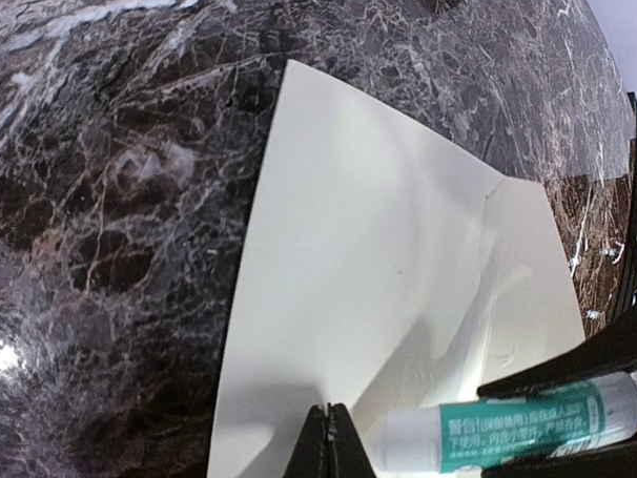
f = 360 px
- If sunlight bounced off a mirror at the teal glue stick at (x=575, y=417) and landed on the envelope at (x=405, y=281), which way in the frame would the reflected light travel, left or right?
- left
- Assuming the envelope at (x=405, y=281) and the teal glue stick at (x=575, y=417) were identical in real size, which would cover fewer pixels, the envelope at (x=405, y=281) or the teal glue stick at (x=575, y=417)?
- the envelope
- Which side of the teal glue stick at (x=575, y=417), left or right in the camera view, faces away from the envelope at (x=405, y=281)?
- right
